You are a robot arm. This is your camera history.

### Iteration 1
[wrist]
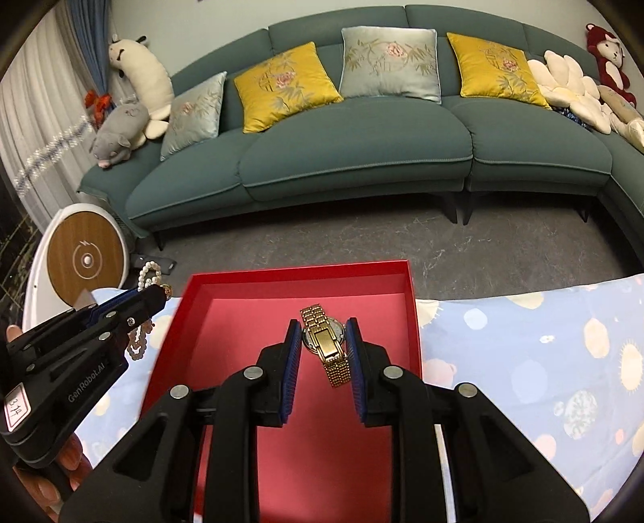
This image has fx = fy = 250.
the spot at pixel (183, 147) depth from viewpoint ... 39 inches.
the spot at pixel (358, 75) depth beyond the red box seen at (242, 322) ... 20 inches.
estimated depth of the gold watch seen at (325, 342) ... 5 inches.

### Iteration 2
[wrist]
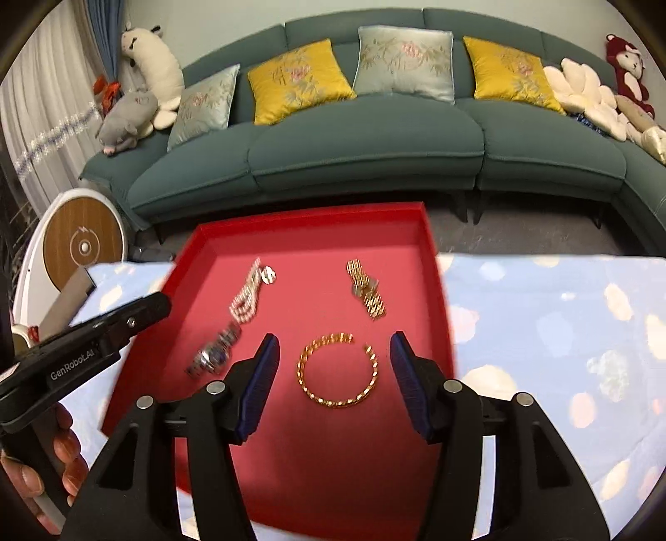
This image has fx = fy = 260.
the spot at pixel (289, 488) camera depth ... 5 inches.

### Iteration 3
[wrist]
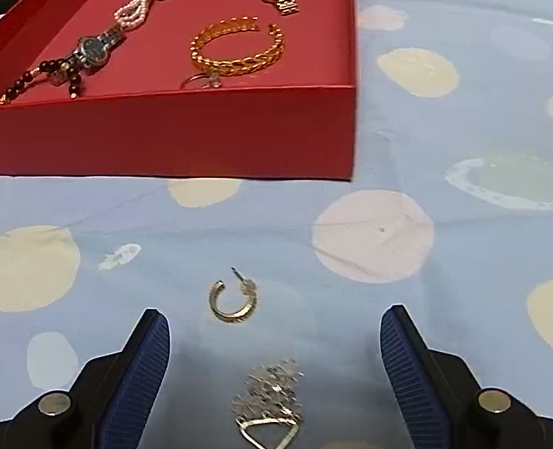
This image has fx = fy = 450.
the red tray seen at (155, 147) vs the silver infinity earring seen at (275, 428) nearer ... The silver infinity earring.
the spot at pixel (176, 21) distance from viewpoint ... 12 inches.
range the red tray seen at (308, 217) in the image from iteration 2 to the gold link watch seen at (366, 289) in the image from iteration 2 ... 3 inches.
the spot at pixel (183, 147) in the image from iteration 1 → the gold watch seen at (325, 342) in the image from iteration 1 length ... 49 inches.

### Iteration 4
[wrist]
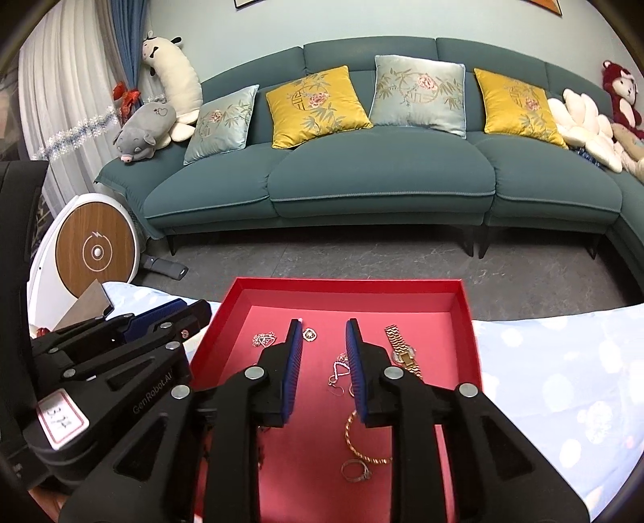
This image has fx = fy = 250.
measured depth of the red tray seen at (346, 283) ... 9 inches.
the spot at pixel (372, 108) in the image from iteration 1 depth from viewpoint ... 28 inches.
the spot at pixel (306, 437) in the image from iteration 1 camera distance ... 7 inches.
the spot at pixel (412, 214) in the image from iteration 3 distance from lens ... 7 inches.
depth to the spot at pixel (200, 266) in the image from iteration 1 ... 39 inches.
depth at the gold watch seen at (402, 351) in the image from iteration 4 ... 8 inches.
